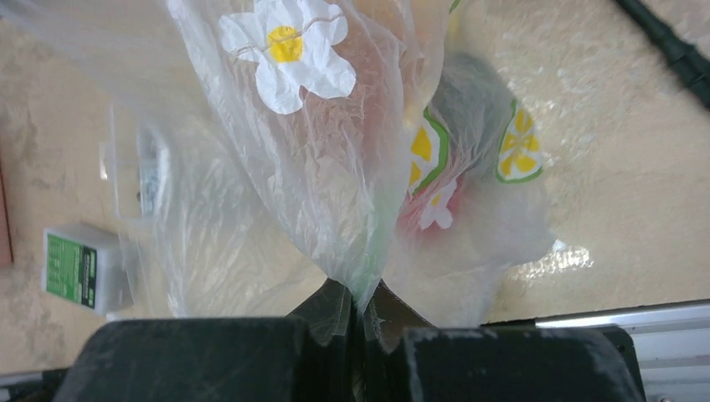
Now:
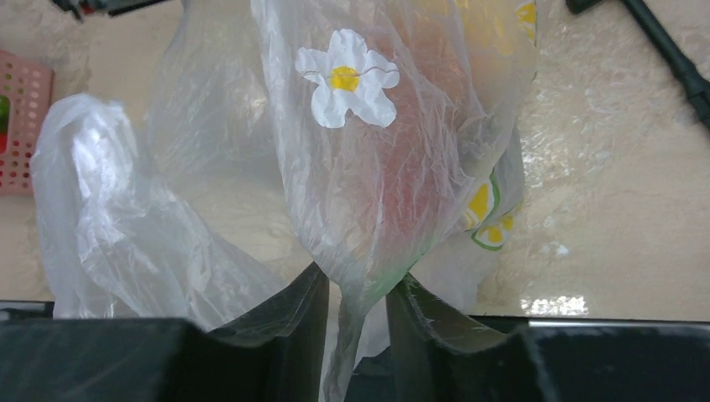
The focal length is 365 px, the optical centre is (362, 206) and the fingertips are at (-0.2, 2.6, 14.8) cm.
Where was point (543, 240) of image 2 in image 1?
[537, 238]
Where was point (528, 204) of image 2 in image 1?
[515, 203]
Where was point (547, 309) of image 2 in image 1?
[552, 307]
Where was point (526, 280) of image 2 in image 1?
[525, 281]
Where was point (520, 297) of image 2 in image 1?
[522, 300]
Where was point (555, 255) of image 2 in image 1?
[551, 252]
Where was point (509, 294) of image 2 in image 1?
[510, 298]
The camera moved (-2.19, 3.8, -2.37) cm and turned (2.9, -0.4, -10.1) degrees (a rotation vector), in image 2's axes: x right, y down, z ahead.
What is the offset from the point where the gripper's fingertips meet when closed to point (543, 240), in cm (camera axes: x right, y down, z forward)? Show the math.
Match in image 1: (537, 238)
Lens distortion: small
Corrected for the turn = (537, 238) rotated by (-2.9, 0.4, 10.1) degrees = (531, 288)
Disparity in y = 288 - 240 = 48 px
Pixels from centre = 288 - 206 = 82 px
Depth = (focal length · move down - pixels from centre · move ahead) / disparity = (365 · 3.8 - 82 · (-2.37)) / 48 = (1387 - (-194.34)) / 48 = 1581.34 / 48 = 32.9 cm
Right of the camera ≈ 16.5 cm
Down from the camera ≈ 3.2 cm
Offset = (right, down, depth) - fingertips = (16.5, 3.2, 32.9) - (-0.2, 2.6, 14.8) = (16.7, 0.6, 18.1) cm
Would the fingertips close on that exact spot? no
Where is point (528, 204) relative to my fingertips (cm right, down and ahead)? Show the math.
Match in image 1: (515, 203)
Lens distortion: small
Corrected for the turn = (515, 203) rotated by (-2.9, 0.4, 10.1) degrees = (515, 249)
Disparity in y = 249 - 204 = 45 px
Pixels from centre = 249 - 206 = 43 px
Depth = (focal length · move down - pixels from centre · move ahead) / disparity = (365 · 3.8 - 43 · (-2.37)) / 45 = (1387 - (-101.91)) / 45 = 1488.91 / 45 = 33.1 cm
Right of the camera ≈ 15.2 cm
Down from the camera ≈ -0.1 cm
Offset = (right, down, depth) - fingertips = (15.2, -0.1, 33.1) - (-0.2, 2.6, 14.8) = (15.4, -2.7, 18.3) cm
Would the fingertips close on that exact spot? no
